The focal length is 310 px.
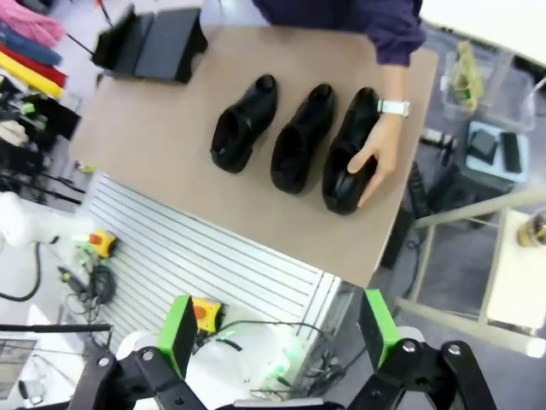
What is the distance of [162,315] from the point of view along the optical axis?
0.893 m

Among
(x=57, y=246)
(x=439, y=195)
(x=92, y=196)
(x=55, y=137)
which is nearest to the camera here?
(x=57, y=246)

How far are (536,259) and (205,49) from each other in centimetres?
117.3

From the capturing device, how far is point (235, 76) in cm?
81.7

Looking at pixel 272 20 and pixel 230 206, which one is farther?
pixel 272 20

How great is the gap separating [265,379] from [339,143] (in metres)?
0.558

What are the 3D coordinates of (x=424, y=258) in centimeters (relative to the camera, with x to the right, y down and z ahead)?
(65.3, 20.1, 122.1)

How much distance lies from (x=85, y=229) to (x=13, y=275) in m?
0.922

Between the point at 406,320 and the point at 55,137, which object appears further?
the point at 55,137

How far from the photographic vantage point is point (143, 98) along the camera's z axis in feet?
3.084

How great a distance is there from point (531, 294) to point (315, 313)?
0.615 m

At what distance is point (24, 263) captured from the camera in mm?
1419

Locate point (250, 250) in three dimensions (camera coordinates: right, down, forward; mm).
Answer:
(-61, 105, 837)

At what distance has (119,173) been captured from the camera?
0.900m

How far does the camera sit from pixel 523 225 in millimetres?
609

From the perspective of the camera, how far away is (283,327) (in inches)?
29.57

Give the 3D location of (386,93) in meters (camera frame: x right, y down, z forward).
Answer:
(0.218, -0.226, 0.538)

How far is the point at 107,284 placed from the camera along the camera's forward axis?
976mm

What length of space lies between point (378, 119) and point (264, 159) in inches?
11.04

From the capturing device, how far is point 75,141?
3.446 feet

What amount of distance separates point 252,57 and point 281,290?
0.649 m

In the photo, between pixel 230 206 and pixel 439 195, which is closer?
pixel 230 206

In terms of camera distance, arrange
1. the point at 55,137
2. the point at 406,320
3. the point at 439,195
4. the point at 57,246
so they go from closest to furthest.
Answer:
the point at 57,246, the point at 439,195, the point at 406,320, the point at 55,137
